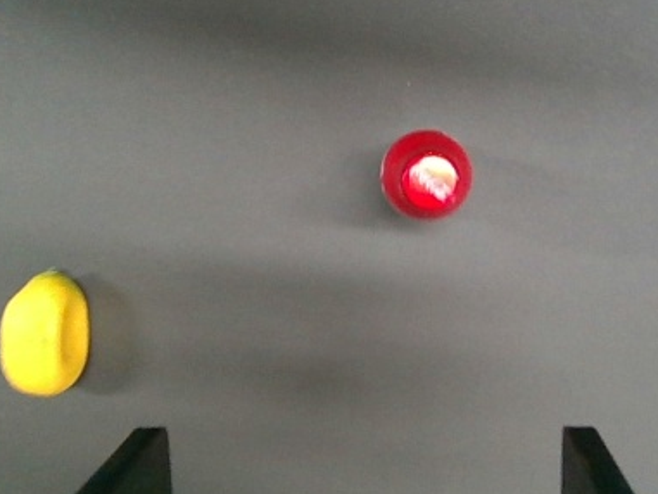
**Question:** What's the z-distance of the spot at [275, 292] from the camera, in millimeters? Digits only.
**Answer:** 498

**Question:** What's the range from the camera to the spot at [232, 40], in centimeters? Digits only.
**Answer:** 47.5

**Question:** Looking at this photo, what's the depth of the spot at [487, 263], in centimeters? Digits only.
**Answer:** 47.8

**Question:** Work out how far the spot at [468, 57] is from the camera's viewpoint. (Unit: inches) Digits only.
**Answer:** 18.0

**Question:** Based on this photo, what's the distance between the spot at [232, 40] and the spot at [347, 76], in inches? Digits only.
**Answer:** 3.4

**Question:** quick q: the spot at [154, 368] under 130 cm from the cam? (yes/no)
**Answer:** yes

